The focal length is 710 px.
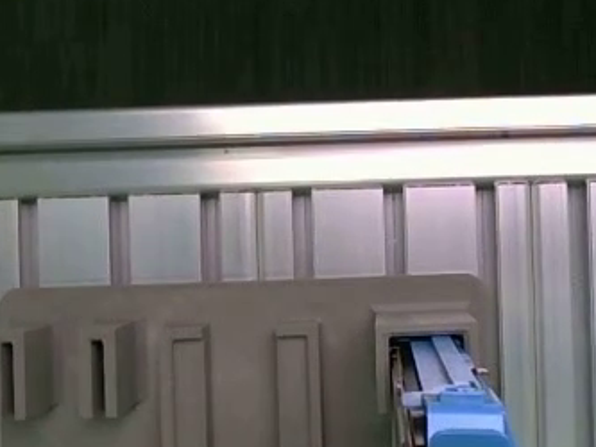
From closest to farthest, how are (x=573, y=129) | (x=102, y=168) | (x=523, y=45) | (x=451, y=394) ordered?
(x=451, y=394) < (x=573, y=129) < (x=102, y=168) < (x=523, y=45)

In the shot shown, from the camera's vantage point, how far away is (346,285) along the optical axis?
298mm

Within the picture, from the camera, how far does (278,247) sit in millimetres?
309

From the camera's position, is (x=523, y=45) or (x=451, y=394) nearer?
(x=451, y=394)

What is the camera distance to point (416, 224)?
0.30m

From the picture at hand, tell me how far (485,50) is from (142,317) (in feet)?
3.05

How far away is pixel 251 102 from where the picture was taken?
1149 millimetres

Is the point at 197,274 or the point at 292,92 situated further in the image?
the point at 292,92

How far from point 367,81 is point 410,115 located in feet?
2.77

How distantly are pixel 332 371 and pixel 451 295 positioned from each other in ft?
0.19

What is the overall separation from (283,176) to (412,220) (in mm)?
59

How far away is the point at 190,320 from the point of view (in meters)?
0.30

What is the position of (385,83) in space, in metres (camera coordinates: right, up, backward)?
(0.141, 0.224, -1.120)

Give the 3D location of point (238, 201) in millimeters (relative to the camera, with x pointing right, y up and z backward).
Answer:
(-24, 10, -311)

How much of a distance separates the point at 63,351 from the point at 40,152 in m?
0.09

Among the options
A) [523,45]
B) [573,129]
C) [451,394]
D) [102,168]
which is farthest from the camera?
[523,45]

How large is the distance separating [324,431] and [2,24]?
1096 millimetres

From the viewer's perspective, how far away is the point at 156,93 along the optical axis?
1.17 meters

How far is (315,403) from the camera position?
0.29 metres

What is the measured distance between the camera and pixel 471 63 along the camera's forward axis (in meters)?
1.10

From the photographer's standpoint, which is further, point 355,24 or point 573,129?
point 355,24

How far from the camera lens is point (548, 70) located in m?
1.09

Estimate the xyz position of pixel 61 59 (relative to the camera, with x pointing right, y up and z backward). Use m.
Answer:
(-0.372, 0.262, -1.184)
